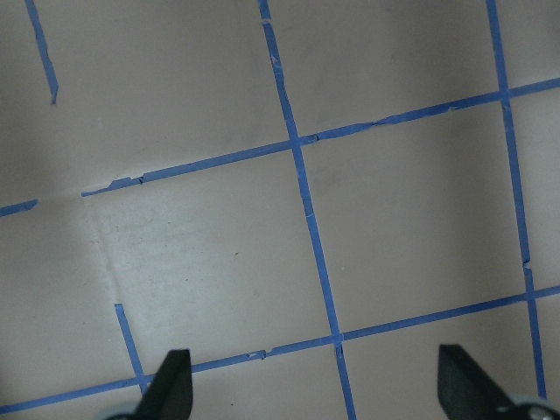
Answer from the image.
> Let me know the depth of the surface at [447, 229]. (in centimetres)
47.5
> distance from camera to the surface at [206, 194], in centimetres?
46.7
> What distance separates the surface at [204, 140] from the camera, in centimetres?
45.7
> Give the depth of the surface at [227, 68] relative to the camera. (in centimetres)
44.4
